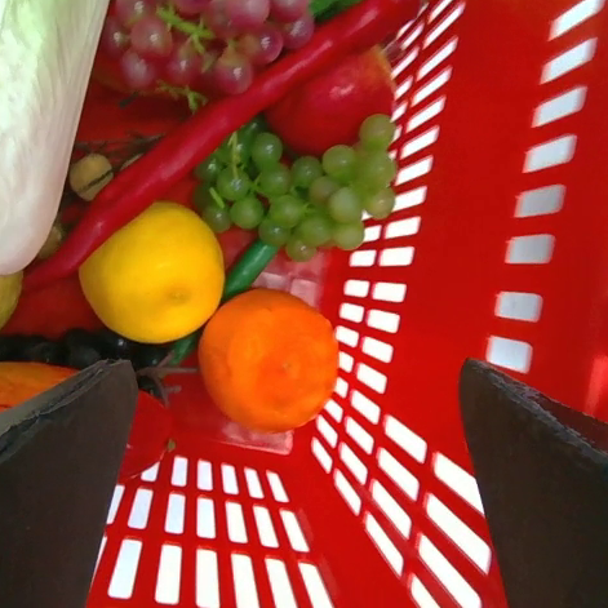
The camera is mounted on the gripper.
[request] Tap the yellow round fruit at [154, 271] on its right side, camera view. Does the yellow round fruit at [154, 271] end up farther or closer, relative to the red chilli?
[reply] Farther.
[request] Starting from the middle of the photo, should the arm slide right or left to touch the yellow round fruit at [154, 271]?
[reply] Left.
